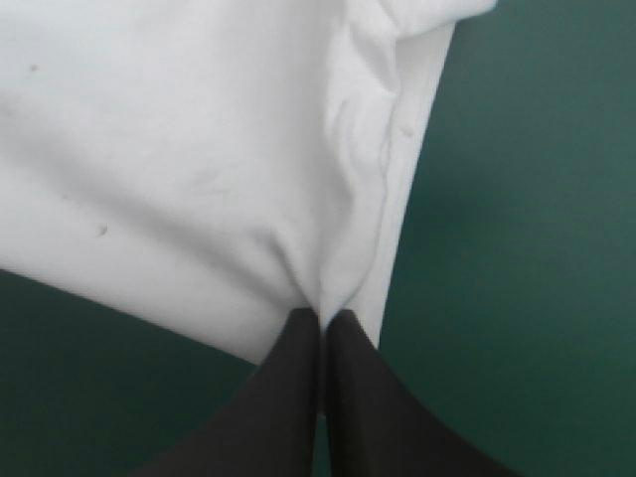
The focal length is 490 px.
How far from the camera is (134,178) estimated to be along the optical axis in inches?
6.15

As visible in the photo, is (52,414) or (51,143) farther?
(52,414)

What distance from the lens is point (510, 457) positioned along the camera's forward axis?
7.51 inches

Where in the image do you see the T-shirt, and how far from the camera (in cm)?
(200, 149), 15.6 cm

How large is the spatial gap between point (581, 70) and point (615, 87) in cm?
1.2

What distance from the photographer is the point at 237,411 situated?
0.247 ft

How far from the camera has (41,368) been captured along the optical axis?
19.8 cm

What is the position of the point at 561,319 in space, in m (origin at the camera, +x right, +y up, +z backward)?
(0.086, -0.036, -0.174)

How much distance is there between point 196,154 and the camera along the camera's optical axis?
6.13 inches

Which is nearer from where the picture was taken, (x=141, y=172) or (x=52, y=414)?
(x=141, y=172)

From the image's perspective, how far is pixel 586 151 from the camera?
0.158 m

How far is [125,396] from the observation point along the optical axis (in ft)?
0.653

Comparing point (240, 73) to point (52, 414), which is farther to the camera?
point (52, 414)

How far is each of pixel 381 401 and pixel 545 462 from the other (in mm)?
150

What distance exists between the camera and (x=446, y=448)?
0.216 feet

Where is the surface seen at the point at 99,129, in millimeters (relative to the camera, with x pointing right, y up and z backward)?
(-69, 27, -156)

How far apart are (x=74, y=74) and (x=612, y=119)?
0.169m
